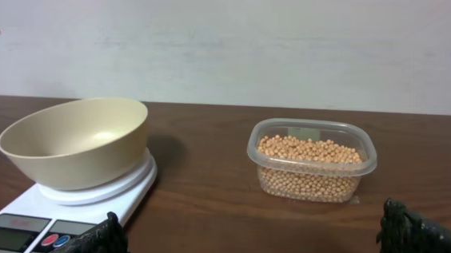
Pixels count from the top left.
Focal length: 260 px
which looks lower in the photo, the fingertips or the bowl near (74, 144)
the fingertips
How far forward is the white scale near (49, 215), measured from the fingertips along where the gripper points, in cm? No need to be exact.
approximately 17 centimetres
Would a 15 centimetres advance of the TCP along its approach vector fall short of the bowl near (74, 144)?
yes
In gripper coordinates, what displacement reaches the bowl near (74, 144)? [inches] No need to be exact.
10 inches to the left; 4 inches down; 11 inches forward
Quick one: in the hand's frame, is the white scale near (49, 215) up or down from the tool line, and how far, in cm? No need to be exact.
13 centimetres down
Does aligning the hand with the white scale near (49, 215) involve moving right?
no
